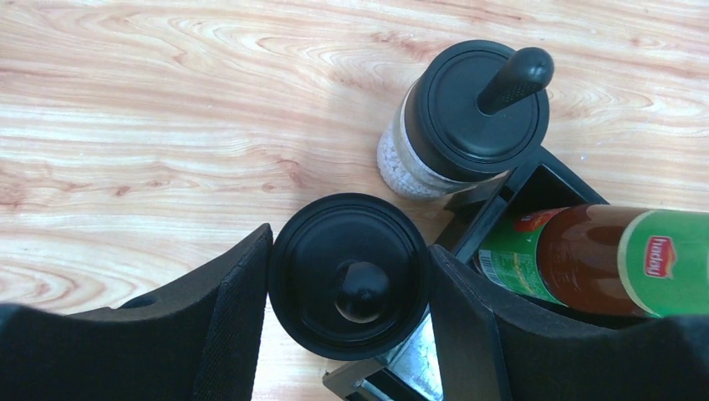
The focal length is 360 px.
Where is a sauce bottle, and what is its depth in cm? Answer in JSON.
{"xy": [606, 259], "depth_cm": 14.3}
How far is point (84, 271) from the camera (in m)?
0.23
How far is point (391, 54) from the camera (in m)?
0.27
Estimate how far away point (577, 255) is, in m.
0.16
